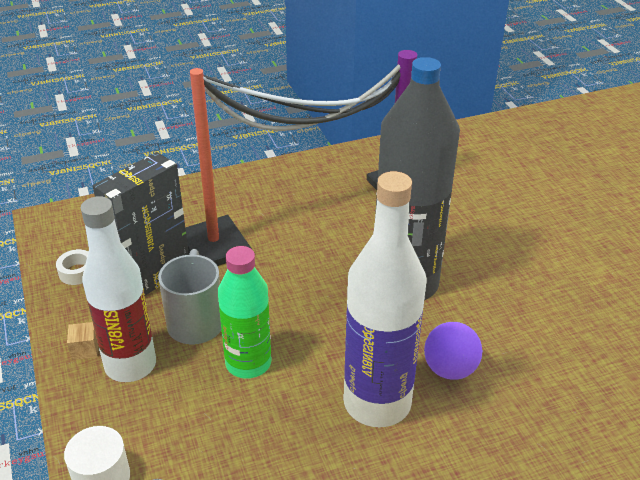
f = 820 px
Which has more distance from the camera: point (41, 86) or the bottle at (244, 315)?
A) the bottle at (244, 315)
B) point (41, 86)
-> B) point (41, 86)
Which has more distance from the camera: point (388, 54) or point (209, 246)?
A) point (388, 54)
B) point (209, 246)
-> A) point (388, 54)
Which has more distance from the camera: the cube at (82, 341) or point (457, 218)?
A) the cube at (82, 341)
B) point (457, 218)
-> B) point (457, 218)
Which has more distance from the camera: point (26, 39) or point (440, 43)?
A) point (26, 39)
B) point (440, 43)
-> A) point (26, 39)
Find the distance between point (42, 278) and the camera.
A) 41.9 in
B) 111.7 in
C) 25.7 in
D) 68.4 in
-> A) 41.9 in
How much is the distance from the bottle at (244, 315) to the cube at (82, 341)?
A) 5.7 in
B) 8.2 in
-> B) 8.2 in
